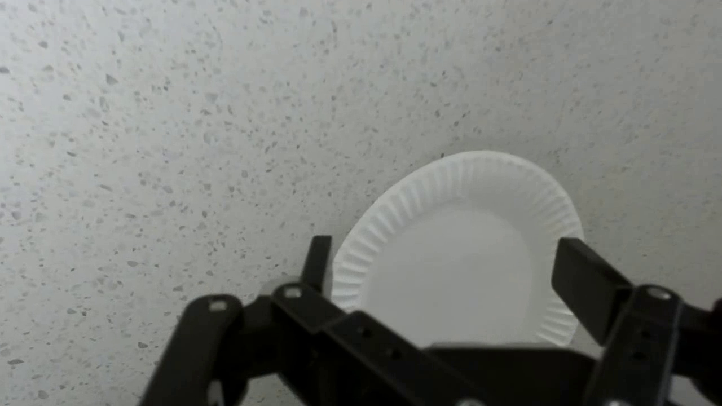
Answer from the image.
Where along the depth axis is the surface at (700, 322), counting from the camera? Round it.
approximately 0.11 meters
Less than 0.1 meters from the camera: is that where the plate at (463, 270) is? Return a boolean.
false
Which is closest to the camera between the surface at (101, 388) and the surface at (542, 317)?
the surface at (101, 388)
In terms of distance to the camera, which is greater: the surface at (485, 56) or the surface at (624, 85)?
the surface at (624, 85)
